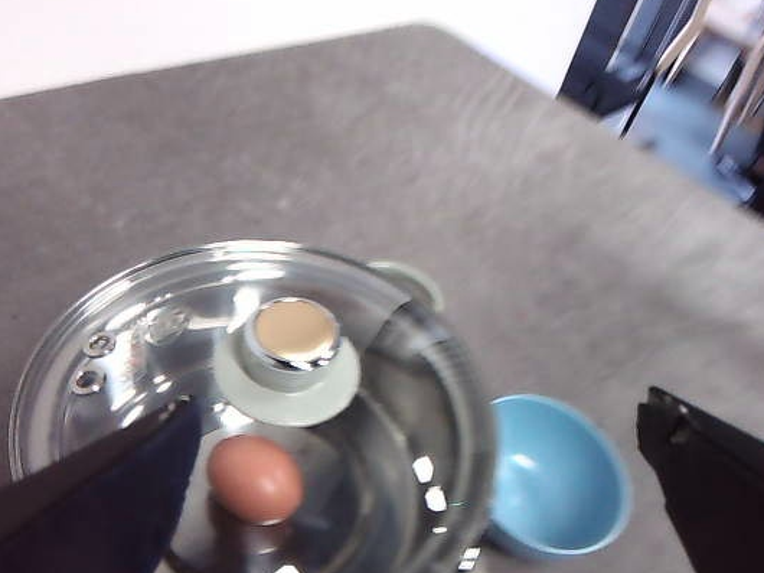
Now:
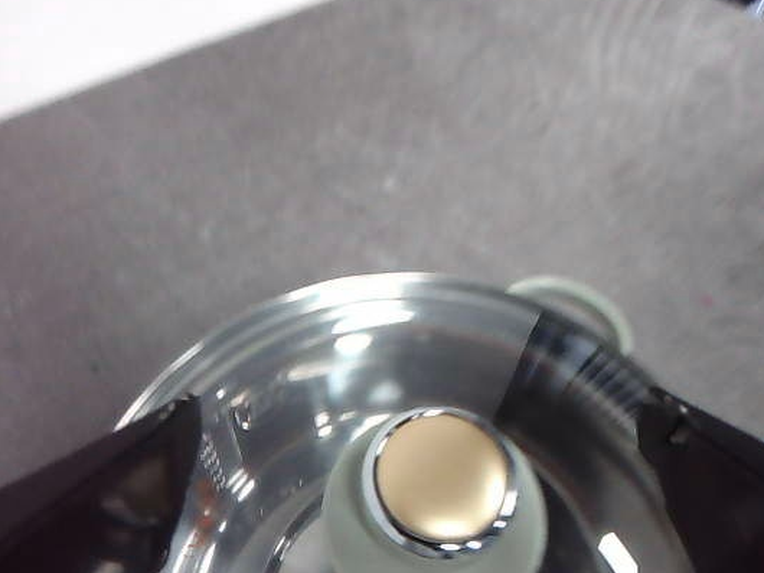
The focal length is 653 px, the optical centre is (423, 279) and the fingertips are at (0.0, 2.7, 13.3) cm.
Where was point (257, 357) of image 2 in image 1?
[171, 288]
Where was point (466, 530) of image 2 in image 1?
[306, 359]
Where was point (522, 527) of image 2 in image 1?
[341, 376]
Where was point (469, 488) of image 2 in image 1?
[310, 342]
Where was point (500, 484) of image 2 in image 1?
[328, 343]
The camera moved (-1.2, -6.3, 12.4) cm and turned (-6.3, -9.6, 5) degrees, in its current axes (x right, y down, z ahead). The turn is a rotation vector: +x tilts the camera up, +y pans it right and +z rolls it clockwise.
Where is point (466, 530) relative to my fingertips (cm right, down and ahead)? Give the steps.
Same point in image 1: (306, 359)
Lens distortion: small
Without the rotation = (306, 359) rotated by (6.3, 9.6, -5) degrees = (421, 291)
Disparity in y = 291 - 530 = -239 px
Pixels from centre = 291 - 279 = 12 px
Depth = (focal length * move down - pixels from centre * move ahead) / disparity = (653 * (-6.3) - 12 * 12.4) / (-239) = (-4113.9 - 148.8) / (-239) = -4262.7 / (-239) = 17.8 cm
Right of the camera = (x - centre x) * depth / focal length = (466 - 423) * 17.8 / 653 = 1.2 cm
Down from the camera = (y - centre y) * depth / focal length = (530 - 279) * 17.8 / 653 = 6.8 cm
From the fingertips = (right, down, depth) - fingertips = (1.2, 6.8, 17.8) - (0.0, 2.7, 13.3) = (1.2, 4.1, 4.5) cm
Between the fingers? no
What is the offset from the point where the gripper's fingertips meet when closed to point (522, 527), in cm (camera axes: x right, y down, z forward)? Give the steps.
Same point in image 1: (341, 376)
Lens distortion: small
Without the rotation = (341, 376) rotated by (6.3, 9.6, -5) degrees = (457, 305)
Disparity in y = 305 - 527 = -222 px
Pixels from centre = 305 - 279 = 26 px
Depth = (focal length * move down - pixels from centre * move ahead) / disparity = (653 * (-6.3) - 26 * 12.4) / (-222) = (-4113.9 - 322.4) / (-222) = -4436.3 / (-222) = 20.0 cm
Right of the camera = (x - centre x) * depth / focal length = (522 - 423) * 20.0 / 653 = 3.0 cm
Down from the camera = (y - centre y) * depth / focal length = (527 - 279) * 20.0 / 653 = 7.6 cm
From the fingertips = (right, down, depth) - fingertips = (3.0, 7.6, 20.0) - (0.0, 2.7, 13.3) = (3.0, 4.9, 6.7) cm
Between the fingers? no
